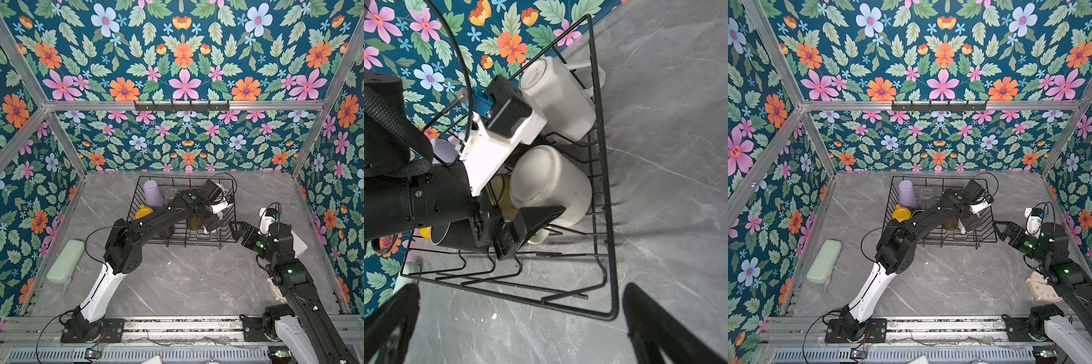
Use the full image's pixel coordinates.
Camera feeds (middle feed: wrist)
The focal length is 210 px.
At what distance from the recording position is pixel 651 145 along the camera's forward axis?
0.29 meters

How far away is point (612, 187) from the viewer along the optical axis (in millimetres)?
308

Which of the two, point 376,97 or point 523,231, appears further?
point 523,231

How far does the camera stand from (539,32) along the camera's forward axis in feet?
1.58

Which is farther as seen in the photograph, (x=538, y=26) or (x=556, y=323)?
(x=538, y=26)

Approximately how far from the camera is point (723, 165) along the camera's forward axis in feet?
0.80

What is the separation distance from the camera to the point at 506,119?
0.15m

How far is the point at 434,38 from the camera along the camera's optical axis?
1.558 ft

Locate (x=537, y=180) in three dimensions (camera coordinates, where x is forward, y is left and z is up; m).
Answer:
(0.247, 0.011, 0.002)

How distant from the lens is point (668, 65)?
12.41 inches

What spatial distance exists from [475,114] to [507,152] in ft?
0.14

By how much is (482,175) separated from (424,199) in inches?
2.12

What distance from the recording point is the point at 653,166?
0.931 ft

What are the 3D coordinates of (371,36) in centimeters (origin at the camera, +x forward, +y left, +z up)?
(45.7, 44.2, 34.5)

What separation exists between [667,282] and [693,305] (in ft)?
0.08

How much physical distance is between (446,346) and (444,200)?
411mm

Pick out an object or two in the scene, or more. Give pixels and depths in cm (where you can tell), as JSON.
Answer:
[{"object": "olive glass", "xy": [501, 195]}, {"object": "upturned white mug", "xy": [550, 185], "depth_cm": 23.7}]

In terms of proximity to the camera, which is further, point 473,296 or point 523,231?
point 473,296
